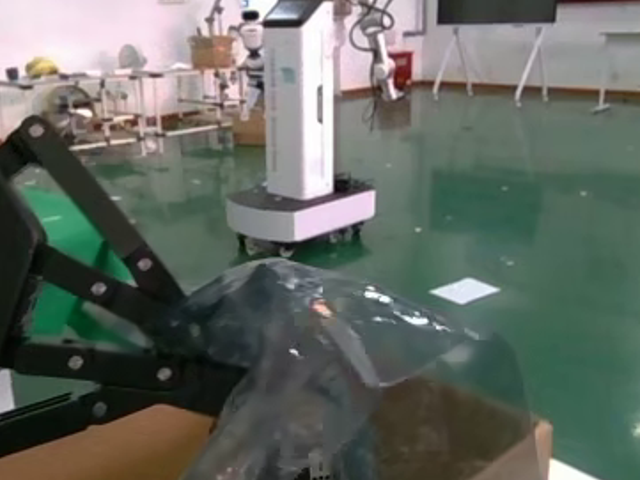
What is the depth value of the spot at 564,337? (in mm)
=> 2414 mm
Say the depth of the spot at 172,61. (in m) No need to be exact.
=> 5.53 m
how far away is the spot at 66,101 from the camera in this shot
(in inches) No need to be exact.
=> 190 in
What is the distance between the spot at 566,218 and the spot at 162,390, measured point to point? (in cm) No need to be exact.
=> 363 cm
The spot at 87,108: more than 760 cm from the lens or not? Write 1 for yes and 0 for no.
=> 0
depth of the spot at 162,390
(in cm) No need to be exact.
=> 21 cm
